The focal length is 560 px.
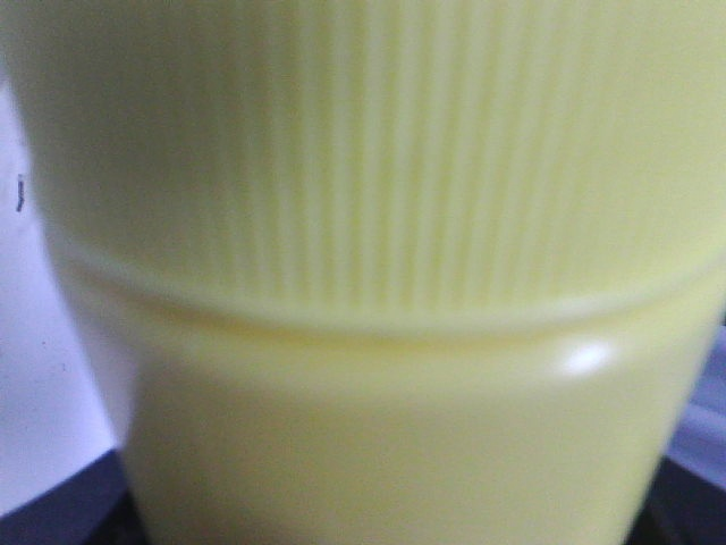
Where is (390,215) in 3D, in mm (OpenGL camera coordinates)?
(3, 4, -48)

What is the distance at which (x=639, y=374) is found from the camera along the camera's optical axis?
57 mm

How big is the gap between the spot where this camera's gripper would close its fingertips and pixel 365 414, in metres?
0.075

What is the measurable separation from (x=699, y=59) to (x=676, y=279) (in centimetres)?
2.4

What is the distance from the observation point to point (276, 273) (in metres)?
0.051

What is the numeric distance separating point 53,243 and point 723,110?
0.074 m

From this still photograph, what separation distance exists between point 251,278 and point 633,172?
37 millimetres

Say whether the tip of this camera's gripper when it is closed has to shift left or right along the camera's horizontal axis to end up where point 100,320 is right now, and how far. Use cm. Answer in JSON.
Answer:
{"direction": "left", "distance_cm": 3.0}

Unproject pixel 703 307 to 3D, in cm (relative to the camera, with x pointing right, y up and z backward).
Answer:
(4.1, -0.6, -6.7)

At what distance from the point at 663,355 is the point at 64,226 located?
6.6 cm

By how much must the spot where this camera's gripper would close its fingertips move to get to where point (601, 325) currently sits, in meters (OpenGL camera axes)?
(0.021, 0.025, 0.061)

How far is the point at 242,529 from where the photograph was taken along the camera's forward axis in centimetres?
6.4

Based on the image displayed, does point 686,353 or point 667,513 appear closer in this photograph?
point 667,513

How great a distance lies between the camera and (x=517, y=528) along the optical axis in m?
0.064

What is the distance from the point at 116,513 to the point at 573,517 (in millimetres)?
49

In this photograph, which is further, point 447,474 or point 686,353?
point 686,353

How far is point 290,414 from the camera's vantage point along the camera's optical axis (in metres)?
0.060

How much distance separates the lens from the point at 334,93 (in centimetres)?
4.4

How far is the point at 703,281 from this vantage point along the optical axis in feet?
0.216

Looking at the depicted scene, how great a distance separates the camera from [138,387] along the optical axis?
0.051 metres

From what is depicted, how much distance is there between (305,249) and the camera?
49mm

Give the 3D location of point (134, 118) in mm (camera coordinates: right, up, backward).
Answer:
(-20, 12, -50)

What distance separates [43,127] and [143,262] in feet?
0.058
